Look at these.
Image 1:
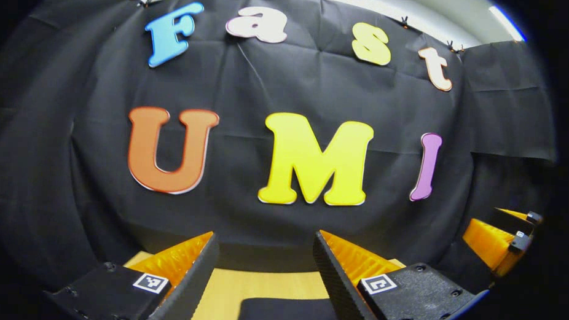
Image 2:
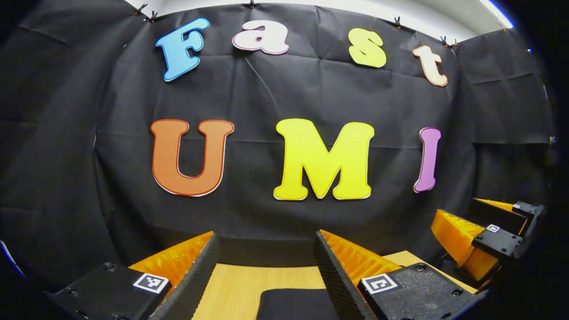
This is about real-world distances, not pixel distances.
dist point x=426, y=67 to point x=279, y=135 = 82 centimeters
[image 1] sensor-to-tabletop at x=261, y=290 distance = 55 centimeters
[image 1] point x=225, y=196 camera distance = 54 centimeters
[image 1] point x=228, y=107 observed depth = 55 centimeters
